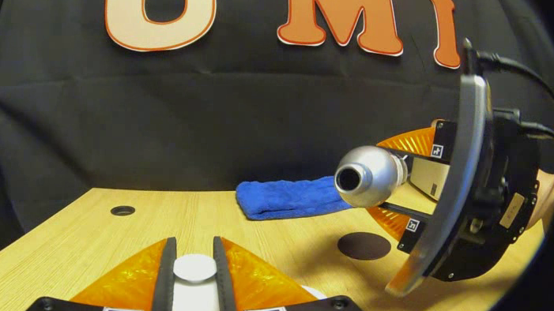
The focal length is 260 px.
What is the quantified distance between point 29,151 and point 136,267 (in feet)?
2.15

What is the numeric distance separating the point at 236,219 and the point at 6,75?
71.2 centimetres

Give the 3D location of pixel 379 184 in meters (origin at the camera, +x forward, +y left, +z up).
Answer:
(0.199, -0.088, -0.028)

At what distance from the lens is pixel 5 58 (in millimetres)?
307

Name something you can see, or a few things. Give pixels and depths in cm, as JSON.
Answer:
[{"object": "blue towel", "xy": [288, 196], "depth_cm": 58.1}, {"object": "white lid", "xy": [194, 267], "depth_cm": 10.9}, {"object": "pale wood counter", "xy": [77, 249], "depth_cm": 29.0}]

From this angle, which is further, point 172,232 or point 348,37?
point 348,37

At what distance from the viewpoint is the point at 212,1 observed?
1.598ft

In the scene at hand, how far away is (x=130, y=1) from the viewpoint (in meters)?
0.44

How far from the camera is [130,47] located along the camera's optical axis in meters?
0.48

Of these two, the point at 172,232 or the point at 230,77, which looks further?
the point at 230,77

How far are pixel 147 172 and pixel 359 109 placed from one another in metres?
0.60

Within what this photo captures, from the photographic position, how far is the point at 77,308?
0.167ft

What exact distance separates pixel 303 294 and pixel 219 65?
22.32 inches

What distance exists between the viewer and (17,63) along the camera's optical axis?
338 mm

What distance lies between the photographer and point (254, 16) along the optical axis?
1.714 ft

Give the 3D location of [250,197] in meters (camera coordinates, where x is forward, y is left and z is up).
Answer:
(0.563, 0.055, -0.108)

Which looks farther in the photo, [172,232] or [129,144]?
[129,144]

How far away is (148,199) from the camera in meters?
0.56
